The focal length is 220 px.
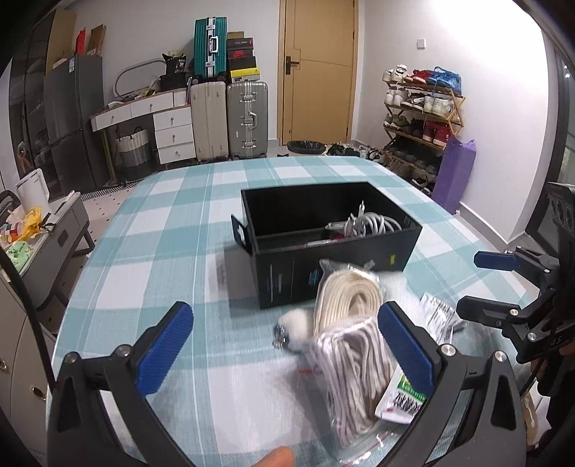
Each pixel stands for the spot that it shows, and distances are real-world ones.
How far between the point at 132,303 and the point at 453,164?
1570mm

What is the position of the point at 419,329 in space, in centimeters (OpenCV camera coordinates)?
(5.8, 3.9, 7.7)

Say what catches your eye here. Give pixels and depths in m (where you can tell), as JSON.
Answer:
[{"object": "yellow door", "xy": [316, 72], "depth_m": 1.894}, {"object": "bagged cream rope coil", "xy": [350, 298]}, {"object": "shoe rack", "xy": [421, 119]}, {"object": "drawer desk", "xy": [173, 133], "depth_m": 1.540}, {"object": "black open box", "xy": [293, 272], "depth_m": 0.184}, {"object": "table", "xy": [162, 223], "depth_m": 0.322}]

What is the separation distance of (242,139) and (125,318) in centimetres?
183.5

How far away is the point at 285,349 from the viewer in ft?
0.57

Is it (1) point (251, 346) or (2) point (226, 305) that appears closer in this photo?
(1) point (251, 346)

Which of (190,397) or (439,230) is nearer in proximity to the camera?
(190,397)

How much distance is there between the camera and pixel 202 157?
5.745ft

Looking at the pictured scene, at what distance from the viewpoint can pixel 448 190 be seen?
1.13 meters

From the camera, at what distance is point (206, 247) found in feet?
0.92

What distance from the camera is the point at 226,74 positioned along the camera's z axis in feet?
4.70

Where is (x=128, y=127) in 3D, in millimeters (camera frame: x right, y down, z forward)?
(-1566, -1104, 1568)

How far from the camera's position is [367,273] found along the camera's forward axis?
0.569ft

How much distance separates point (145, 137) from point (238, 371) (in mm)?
2100

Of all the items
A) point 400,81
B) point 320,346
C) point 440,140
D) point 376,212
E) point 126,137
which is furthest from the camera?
point 126,137

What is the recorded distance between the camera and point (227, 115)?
161.2 cm

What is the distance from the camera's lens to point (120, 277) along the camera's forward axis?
0.22 meters

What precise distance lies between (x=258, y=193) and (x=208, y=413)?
23.2cm
